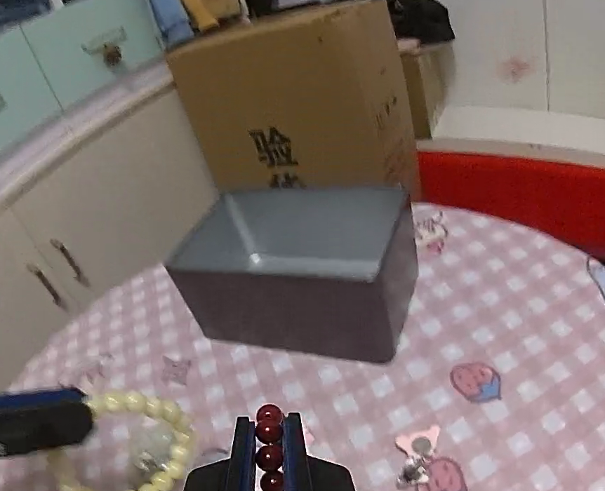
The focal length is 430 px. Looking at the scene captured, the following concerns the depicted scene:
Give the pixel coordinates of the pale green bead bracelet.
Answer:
(125, 457)

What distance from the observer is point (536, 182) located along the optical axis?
1.105 metres

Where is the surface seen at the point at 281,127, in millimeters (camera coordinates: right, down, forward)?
(-44, -266, 946)

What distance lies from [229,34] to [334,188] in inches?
31.71

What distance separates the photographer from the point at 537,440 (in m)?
0.188

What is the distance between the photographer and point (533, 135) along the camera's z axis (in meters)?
1.143

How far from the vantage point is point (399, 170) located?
1055 millimetres

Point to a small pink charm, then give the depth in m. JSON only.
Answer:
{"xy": [416, 448], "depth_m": 0.205}

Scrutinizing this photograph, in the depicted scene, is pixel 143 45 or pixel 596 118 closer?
pixel 143 45

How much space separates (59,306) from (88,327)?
504 mm

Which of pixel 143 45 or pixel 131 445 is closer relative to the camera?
pixel 131 445

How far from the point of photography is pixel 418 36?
1140mm

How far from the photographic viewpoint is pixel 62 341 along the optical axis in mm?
360

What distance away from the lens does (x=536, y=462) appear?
17.8 centimetres

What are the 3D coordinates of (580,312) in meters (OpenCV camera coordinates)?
(0.187, 0.035, 0.245)

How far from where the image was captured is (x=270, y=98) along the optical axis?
901 mm

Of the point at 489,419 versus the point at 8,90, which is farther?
the point at 8,90

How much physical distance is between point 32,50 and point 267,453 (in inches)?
39.28

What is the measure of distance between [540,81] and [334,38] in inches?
35.27
